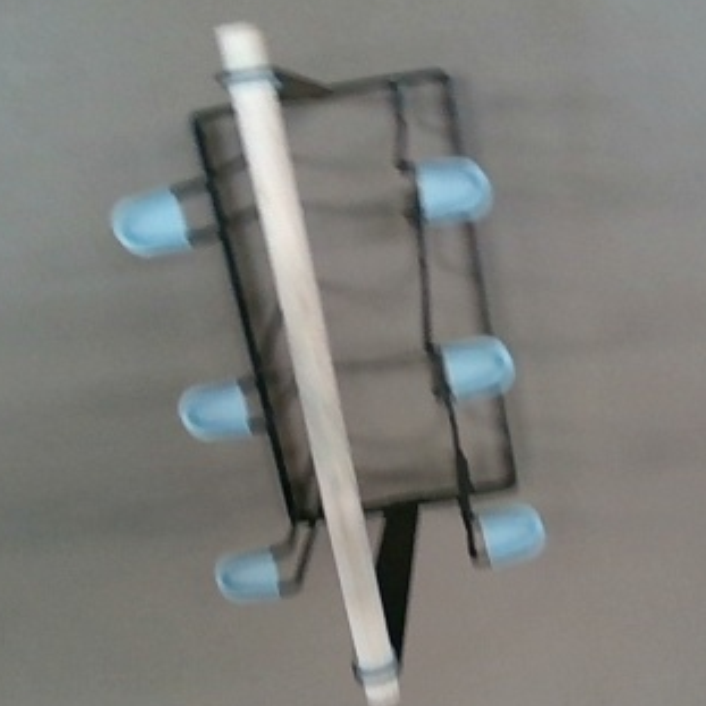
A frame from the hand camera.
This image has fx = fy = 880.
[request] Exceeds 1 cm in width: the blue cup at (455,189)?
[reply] yep
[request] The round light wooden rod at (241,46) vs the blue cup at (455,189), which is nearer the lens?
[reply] the round light wooden rod
